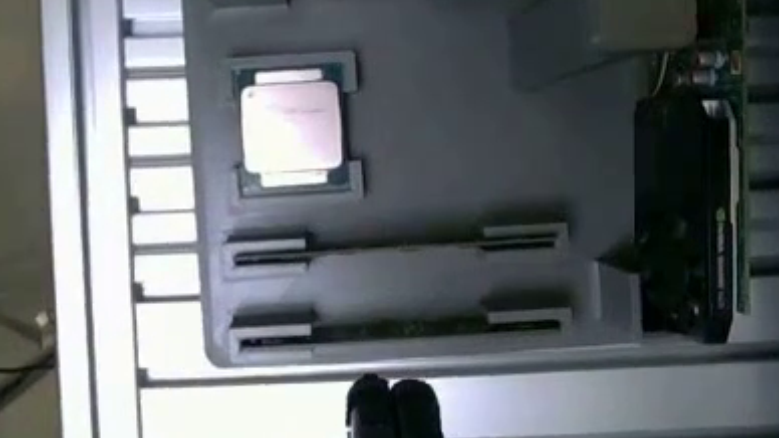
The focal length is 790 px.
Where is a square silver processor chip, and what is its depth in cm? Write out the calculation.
Position in the image: (292, 123)
Opposite edges: (241, 136), (343, 128)
Size in the image = √((343 − 241)² + (136 − 128)²) = 102 px
True size ≈ 4.3 cm
Distance from the camera = focal length × true size / size in the image = 790 × 4.3 / 102 = 33.3 cm
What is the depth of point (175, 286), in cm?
36.5
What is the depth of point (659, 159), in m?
0.31
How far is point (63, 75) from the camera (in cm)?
35.8
